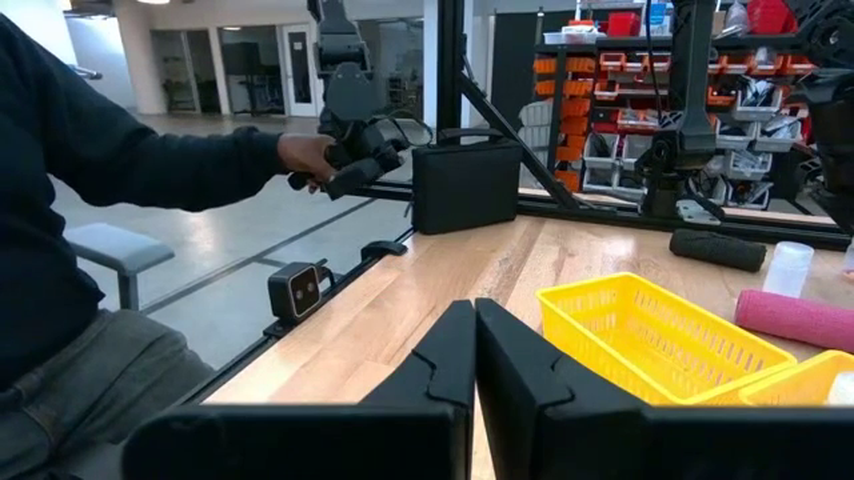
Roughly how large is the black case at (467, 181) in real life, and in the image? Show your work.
True size ~ 16.7 cm
Edge pixels: (467, 130), (467, 227)
Size in the image = 227 - 130 = 97 px
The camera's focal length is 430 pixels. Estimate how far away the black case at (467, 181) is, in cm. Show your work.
Depth = focal length * true size / size in the image = 430 * 16.7 / 97 = 74.0 cm
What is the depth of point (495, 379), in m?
0.077
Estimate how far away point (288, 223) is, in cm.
288.0
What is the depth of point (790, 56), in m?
1.766
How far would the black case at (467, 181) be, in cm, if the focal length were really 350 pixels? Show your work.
Depth = focal length * true size / size in the image = 350 * 16.7 / 97 = 60.3 cm
